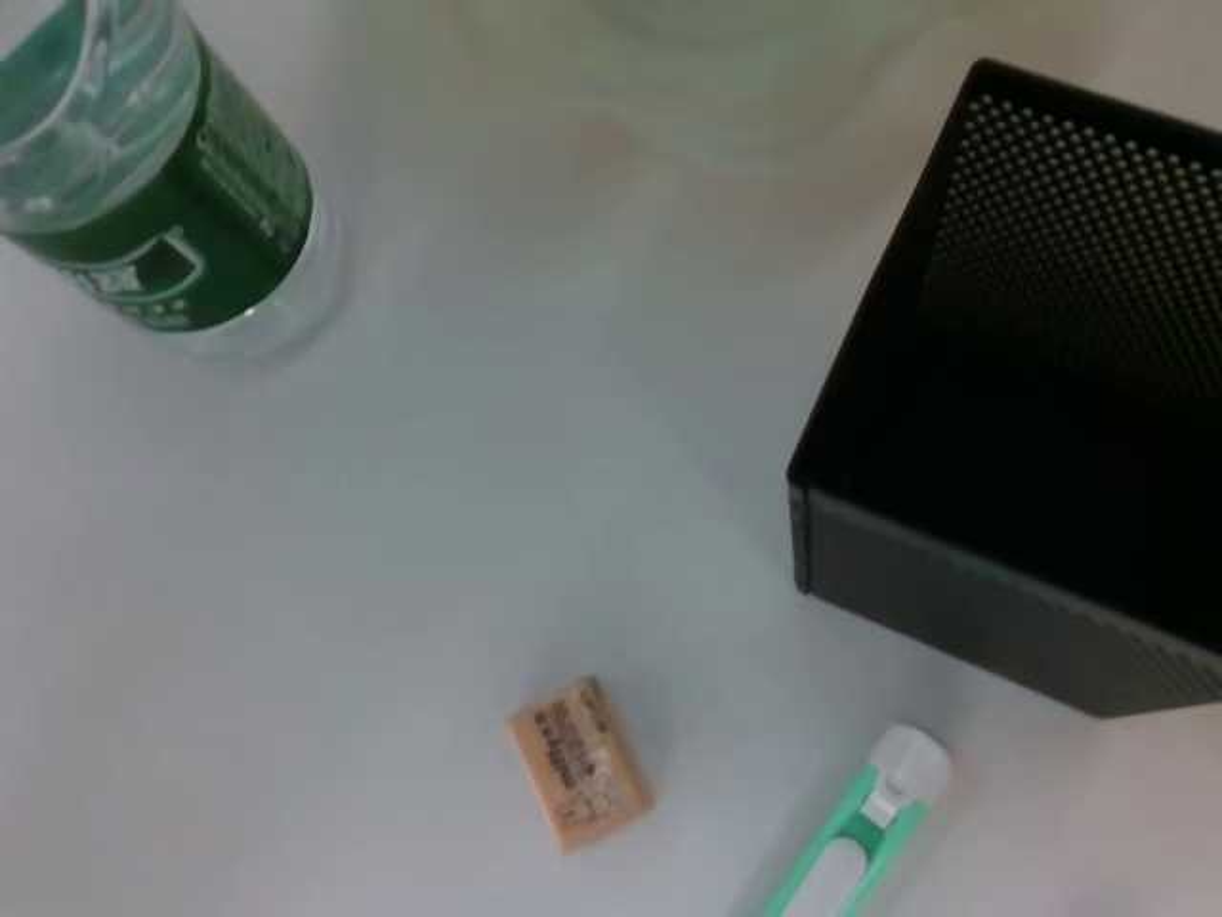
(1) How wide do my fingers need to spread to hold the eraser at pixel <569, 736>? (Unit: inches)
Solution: 0.9 inches
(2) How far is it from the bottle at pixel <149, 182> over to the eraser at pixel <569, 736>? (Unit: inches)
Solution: 5.5 inches
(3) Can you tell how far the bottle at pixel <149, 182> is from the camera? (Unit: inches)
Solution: 8.9 inches
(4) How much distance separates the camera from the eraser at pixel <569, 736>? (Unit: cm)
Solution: 25.1 centimetres
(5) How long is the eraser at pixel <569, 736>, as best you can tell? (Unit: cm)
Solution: 3.1 centimetres
